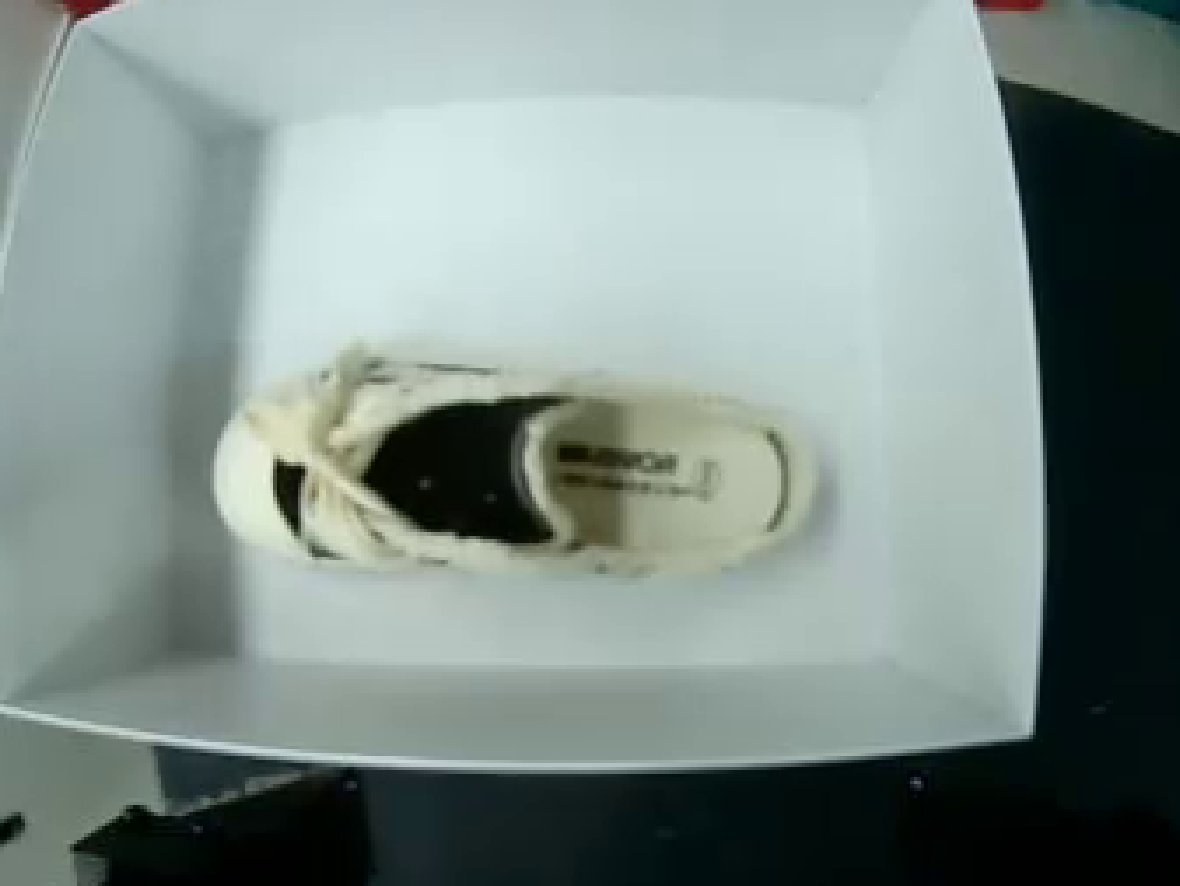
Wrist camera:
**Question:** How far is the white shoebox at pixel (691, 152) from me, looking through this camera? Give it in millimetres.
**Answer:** I'd estimate 343 millimetres.

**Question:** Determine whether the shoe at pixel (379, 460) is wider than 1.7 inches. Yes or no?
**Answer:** yes

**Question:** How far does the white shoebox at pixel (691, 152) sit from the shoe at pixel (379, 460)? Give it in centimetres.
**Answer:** Looks like 21.9 centimetres.

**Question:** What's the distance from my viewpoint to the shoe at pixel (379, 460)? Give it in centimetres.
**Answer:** Close to 28.0 centimetres.

